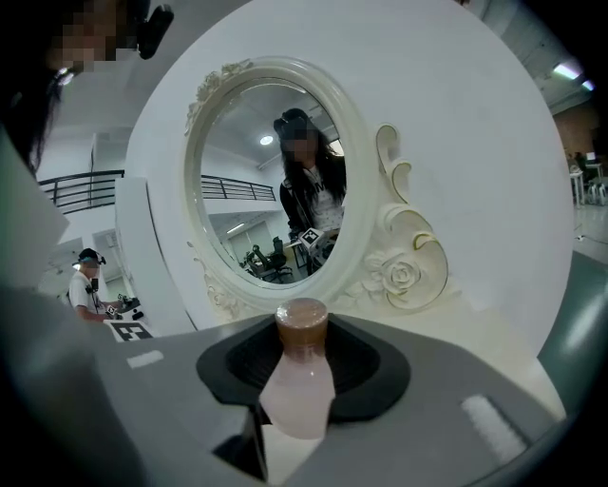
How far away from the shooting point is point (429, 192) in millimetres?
166

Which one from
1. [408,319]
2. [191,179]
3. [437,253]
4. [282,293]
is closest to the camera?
[437,253]

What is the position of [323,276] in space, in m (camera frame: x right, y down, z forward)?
(0.035, 0.061, 0.256)

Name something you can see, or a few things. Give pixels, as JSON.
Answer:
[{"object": "small bottle", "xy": [298, 386]}]

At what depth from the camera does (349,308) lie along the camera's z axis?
0.261 metres

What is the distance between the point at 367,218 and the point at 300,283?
0.191 meters

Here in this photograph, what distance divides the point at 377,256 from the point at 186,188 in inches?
21.60

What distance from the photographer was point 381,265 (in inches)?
8.47

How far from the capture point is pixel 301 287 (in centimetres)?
29.3

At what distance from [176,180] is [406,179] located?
73.2cm

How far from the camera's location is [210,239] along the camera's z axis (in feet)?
1.316

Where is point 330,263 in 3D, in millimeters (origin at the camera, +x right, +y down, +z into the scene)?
(45, 37, 247)

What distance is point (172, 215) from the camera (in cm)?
51.8

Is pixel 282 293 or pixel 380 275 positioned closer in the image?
pixel 380 275

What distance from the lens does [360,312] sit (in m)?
0.252

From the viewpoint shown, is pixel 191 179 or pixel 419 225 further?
pixel 191 179

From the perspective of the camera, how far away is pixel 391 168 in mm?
176

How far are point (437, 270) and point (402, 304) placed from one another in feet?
0.271
